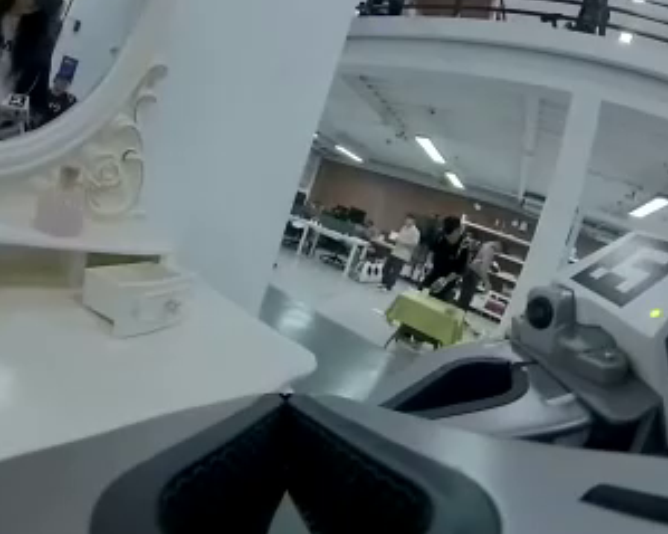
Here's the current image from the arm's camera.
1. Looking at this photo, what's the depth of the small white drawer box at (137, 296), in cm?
40.7 cm
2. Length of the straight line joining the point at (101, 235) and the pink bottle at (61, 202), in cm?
9.8 cm
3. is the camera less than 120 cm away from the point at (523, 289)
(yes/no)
no
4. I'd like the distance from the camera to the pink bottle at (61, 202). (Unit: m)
0.398 m
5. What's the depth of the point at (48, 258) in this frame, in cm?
43.9 cm
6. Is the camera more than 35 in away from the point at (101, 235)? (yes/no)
no
